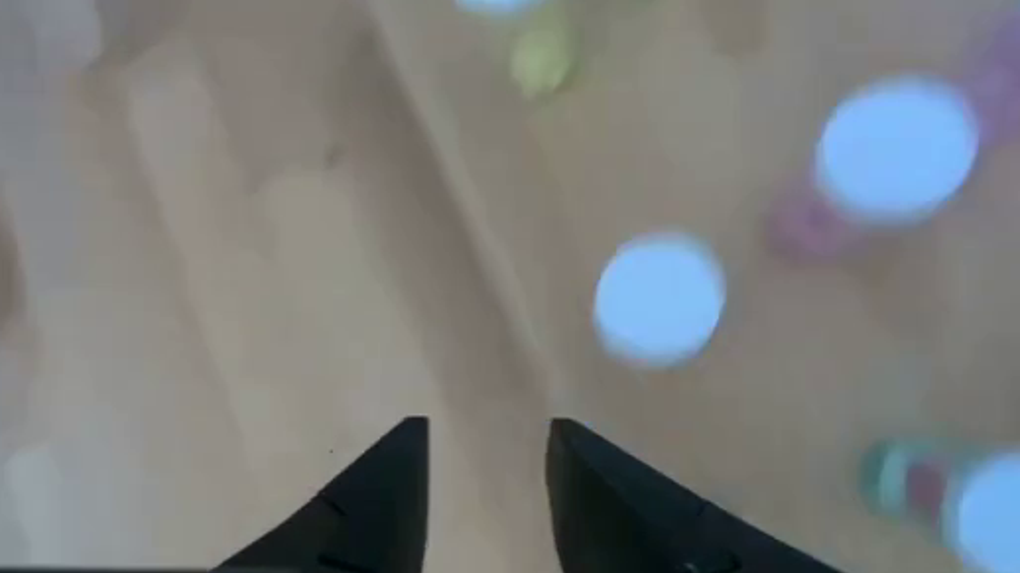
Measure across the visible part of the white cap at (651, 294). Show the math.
Real size ≈ 2.6 cm
Edge pixels: (602, 278), (719, 318)
Size in the image = sqrt((719 - 602)^2 + (318 - 278)^2) = 124 px
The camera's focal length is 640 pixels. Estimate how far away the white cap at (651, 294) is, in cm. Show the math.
Distance from the camera = focal length * real size / size in the image = 640 * 2.6 / 124 = 13.4 cm
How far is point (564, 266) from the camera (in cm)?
20.5
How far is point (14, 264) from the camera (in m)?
0.341
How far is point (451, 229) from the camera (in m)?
0.265
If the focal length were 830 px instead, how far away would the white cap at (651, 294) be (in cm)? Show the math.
Distance from the camera = focal length * real size / size in the image = 830 * 2.6 / 124 = 17.4 cm
